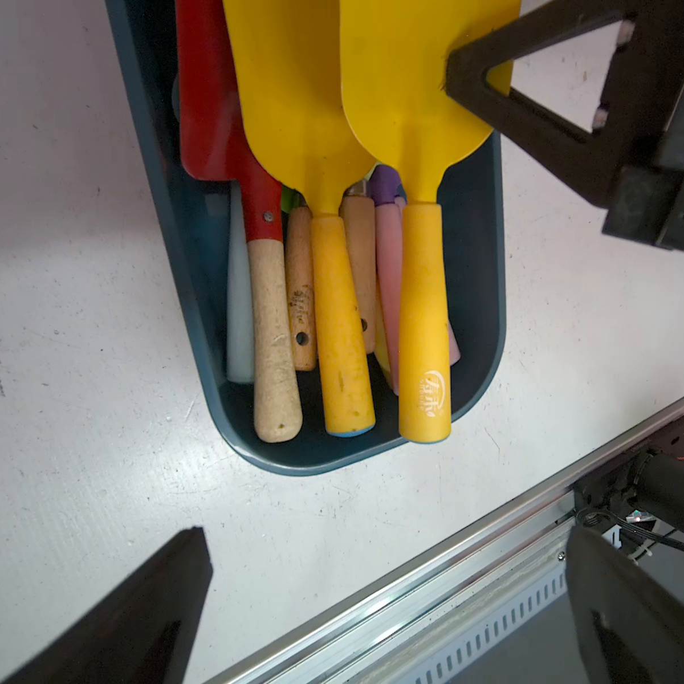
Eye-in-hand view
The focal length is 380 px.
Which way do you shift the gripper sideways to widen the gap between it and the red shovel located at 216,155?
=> right
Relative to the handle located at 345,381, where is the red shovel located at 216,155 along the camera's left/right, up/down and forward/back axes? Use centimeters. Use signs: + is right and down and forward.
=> -5.8, -9.7, -0.6
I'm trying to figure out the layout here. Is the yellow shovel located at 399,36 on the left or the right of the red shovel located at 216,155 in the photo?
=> right
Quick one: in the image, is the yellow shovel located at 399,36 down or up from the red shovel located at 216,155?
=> up
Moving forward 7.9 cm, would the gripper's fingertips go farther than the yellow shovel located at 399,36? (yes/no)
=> no
